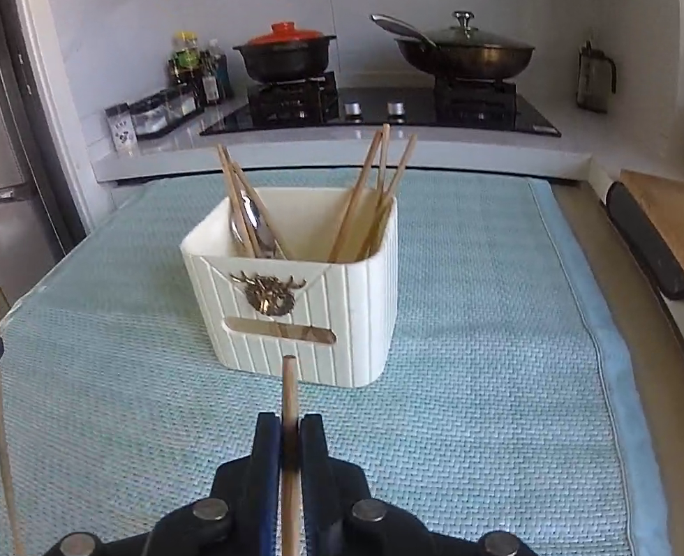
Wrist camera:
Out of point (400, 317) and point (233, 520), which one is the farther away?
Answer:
point (400, 317)
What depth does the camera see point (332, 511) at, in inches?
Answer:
3.0
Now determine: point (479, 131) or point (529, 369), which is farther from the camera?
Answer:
point (479, 131)
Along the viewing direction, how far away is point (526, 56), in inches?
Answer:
30.2
